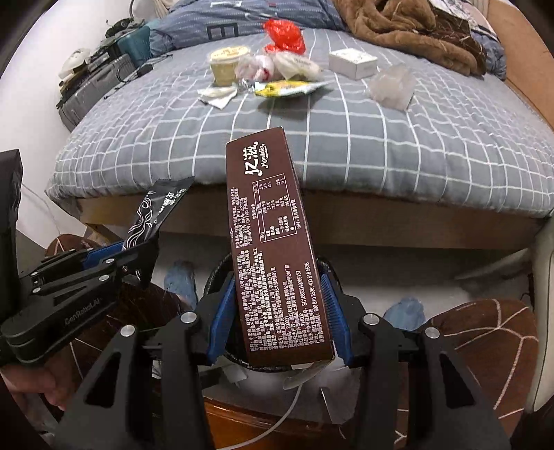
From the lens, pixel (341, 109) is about 0.242 m away.
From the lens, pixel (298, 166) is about 0.247 m away.
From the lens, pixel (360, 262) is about 0.663 m away.
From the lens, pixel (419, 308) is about 0.526 m away.
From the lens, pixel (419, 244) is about 0.399 m away.
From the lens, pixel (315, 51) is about 0.409 m away.
